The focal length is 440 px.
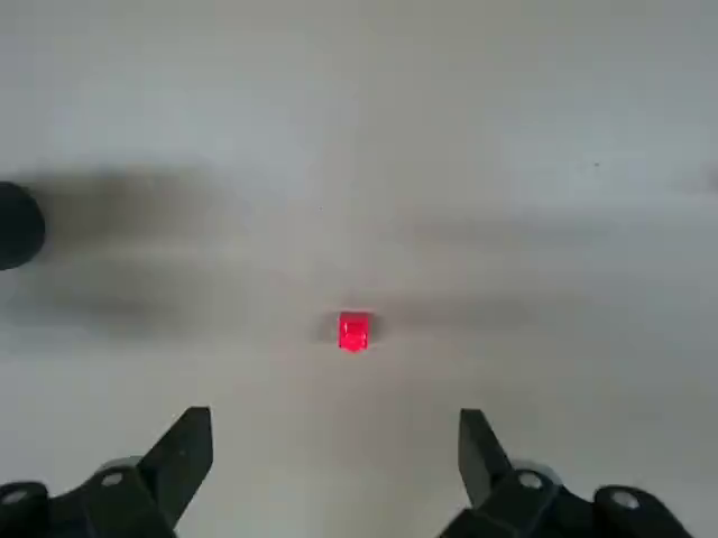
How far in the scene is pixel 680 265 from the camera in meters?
0.479

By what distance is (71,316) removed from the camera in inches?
19.10

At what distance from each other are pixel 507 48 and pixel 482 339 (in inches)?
12.09

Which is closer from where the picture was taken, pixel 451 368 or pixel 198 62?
pixel 198 62

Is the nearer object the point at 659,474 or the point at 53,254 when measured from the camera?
the point at 53,254

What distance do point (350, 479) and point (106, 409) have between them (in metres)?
0.300

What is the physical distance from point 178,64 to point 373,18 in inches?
7.93

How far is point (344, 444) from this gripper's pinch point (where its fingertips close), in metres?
0.390

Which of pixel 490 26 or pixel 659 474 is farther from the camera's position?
pixel 659 474

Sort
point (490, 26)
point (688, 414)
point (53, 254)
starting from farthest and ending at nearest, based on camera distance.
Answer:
point (688, 414) > point (53, 254) > point (490, 26)

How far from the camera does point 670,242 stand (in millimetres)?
474

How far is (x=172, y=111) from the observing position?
0.446 meters

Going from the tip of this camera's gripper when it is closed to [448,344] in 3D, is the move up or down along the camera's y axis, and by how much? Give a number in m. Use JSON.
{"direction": "down", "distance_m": 0.028}

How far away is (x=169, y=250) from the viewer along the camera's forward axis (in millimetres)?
472

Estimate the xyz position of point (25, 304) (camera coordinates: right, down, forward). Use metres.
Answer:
(-0.375, 0.033, 0.482)

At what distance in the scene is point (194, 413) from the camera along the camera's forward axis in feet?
0.430

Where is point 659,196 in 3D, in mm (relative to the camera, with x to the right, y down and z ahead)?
(321, -85, 464)

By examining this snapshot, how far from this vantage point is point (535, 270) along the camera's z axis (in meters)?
0.479

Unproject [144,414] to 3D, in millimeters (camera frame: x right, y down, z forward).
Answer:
(-254, 163, 507)

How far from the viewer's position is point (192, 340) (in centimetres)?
49.1

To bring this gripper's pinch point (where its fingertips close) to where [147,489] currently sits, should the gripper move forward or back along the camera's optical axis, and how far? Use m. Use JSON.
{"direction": "back", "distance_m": 0.053}

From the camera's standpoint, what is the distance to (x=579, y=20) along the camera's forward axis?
1.418 ft

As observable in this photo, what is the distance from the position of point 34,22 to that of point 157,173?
0.597 ft

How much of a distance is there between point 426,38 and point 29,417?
24.18 inches

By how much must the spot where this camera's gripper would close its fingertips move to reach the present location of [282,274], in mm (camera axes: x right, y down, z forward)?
(-78, -52, 322)

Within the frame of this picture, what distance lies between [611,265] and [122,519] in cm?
51.6

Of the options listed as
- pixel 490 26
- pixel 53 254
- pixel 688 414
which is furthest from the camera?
pixel 688 414
